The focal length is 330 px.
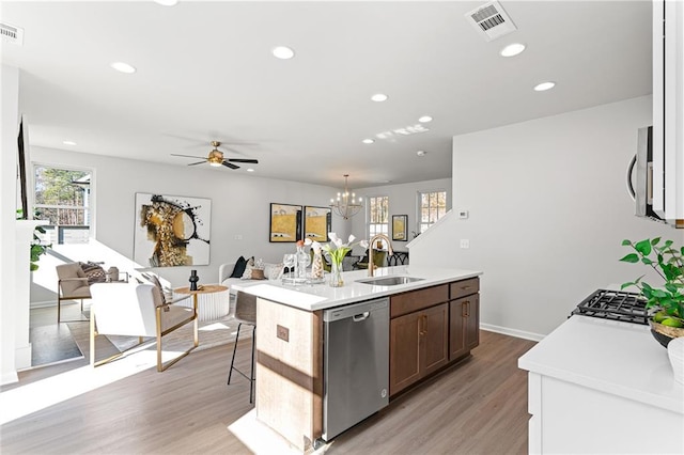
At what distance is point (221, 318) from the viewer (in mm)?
4684

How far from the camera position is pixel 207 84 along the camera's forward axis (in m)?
3.01

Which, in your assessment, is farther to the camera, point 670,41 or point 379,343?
point 379,343

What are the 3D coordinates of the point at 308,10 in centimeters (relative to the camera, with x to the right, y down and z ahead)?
(-20, -131, 198)

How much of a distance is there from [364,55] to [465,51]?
743mm

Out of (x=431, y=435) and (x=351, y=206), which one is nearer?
(x=431, y=435)

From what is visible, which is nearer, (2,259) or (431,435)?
(431,435)

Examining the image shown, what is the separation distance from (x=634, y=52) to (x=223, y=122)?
157 inches

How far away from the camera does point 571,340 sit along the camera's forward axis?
1.24 m

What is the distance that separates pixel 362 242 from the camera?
2.75 meters

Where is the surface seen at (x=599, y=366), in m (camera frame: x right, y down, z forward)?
(0.79, 0.43, 1.00)

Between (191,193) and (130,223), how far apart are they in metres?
1.27

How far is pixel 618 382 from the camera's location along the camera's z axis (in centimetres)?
91

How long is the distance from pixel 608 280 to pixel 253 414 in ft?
12.1

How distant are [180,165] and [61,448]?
5.60 metres

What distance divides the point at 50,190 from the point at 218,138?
334cm

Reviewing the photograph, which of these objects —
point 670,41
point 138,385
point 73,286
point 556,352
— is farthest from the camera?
point 73,286

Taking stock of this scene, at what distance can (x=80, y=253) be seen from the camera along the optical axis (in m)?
5.66

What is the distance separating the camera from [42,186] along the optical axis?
18.1 feet

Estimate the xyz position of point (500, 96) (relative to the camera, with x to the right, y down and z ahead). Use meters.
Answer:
(1.56, -1.29, 3.23)

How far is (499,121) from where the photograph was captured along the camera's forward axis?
3934 millimetres

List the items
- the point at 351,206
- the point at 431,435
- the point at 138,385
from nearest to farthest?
the point at 431,435 < the point at 138,385 < the point at 351,206

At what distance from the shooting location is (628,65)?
2.63 metres
